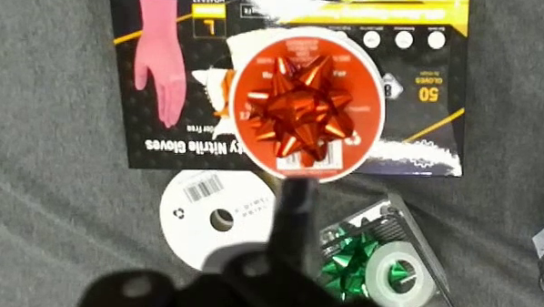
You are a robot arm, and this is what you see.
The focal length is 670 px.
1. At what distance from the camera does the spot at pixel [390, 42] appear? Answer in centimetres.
42.5
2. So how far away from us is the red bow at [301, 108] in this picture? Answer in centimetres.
40.1
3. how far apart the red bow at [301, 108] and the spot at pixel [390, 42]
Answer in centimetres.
7.8
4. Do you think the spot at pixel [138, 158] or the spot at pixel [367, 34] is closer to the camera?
spot at pixel [367, 34]
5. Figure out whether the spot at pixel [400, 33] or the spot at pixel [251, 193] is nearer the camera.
spot at pixel [400, 33]
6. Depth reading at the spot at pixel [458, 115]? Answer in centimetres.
43.4
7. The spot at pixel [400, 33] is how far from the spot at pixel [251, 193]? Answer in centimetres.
17.7
